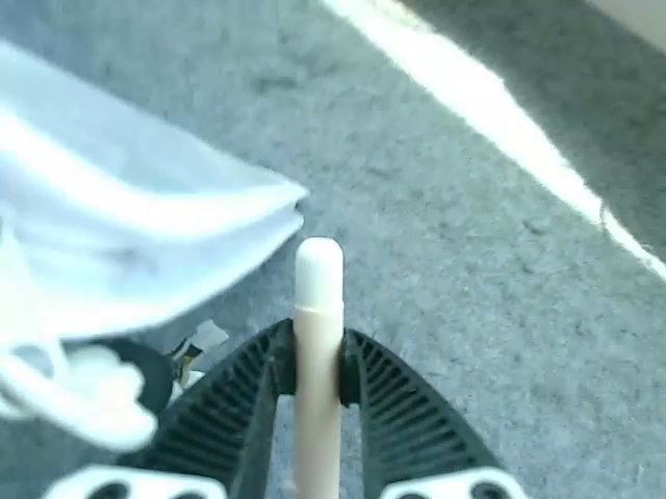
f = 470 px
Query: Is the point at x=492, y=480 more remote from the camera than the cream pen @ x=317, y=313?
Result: No
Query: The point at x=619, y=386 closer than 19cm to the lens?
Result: No
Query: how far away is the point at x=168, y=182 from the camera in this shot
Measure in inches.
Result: 10.5in
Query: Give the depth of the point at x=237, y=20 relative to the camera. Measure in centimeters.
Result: 32.4cm
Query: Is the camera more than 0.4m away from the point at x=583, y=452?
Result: No
